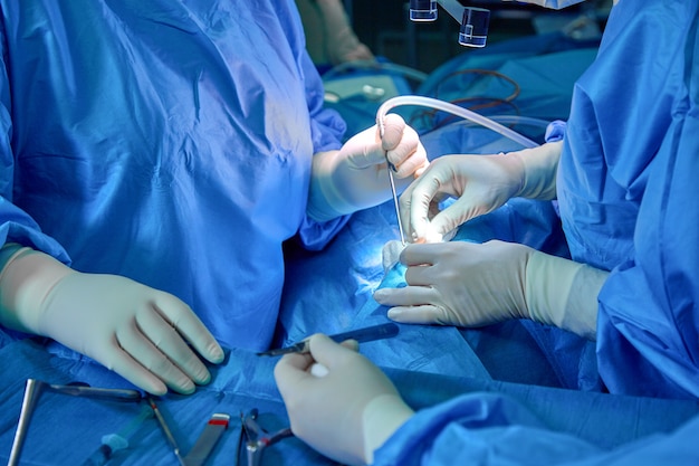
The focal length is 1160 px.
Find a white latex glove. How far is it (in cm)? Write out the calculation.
Position in the image: (492, 287)
Edge pixels: (379, 289), (597, 292)
Size in the image = √((597 - 379)² + (292 - 289)²) = 218 px
Real size ≈ 21.4 cm
Depth = focal length · real size / size in the image = 1160 · 21.4 / 218 = 113.9 cm
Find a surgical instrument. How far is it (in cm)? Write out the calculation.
Position in the image: (342, 338)
Edge pixels: (258, 354), (398, 327)
Size in the image = √((398 - 258)² + (354 - 327)²) = 143 px
Real size ≈ 13.6 cm
Depth = focal length · real size / size in the image = 1160 · 13.6 / 143 = 110.3 cm
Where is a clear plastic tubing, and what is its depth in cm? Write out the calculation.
Position in the image: (453, 112)
Edge pixels: (384, 102), (538, 144)
Size in the image = √((538 - 384)² + (144 - 102)²) = 160 px
Real size ≈ 18.7 cm
Depth = focal length · real size / size in the image = 1160 · 18.7 / 160 = 135.6 cm
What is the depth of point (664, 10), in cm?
96.7
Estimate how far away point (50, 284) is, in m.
1.08
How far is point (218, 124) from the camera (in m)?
1.21
